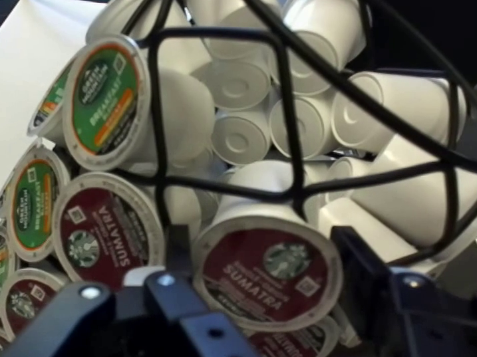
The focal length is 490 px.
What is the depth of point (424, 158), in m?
0.19
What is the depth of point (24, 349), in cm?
9.7
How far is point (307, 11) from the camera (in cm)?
23.9
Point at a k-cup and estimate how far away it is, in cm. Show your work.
Pixel: (267, 278)
Edge pixels: (208, 226), (331, 308)
Size in pixels = sqrt((331 - 208)^2 + (308 - 226)^2) = 148 px
Real size: about 4.9 cm
Distance = focal length * real size / size in pixels = 490 * 4.9 / 148 = 16.2 cm
